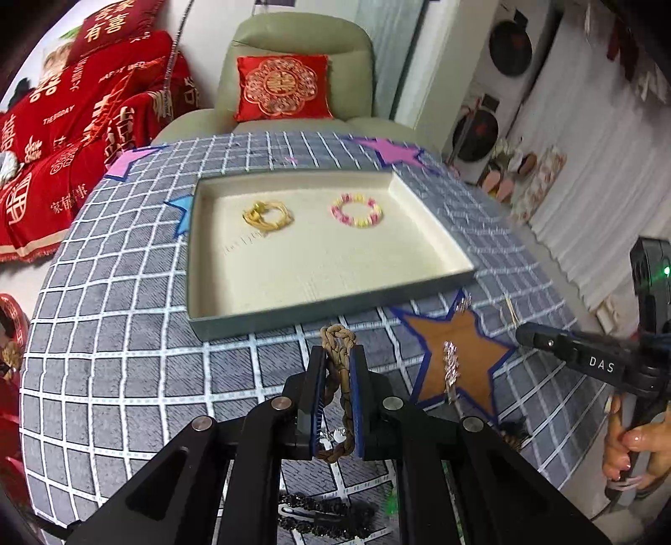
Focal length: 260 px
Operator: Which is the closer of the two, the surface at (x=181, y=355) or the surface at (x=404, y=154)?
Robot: the surface at (x=181, y=355)
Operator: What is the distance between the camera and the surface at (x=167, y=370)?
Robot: 16.4 cm
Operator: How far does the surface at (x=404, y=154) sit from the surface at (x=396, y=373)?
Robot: 52.2 cm
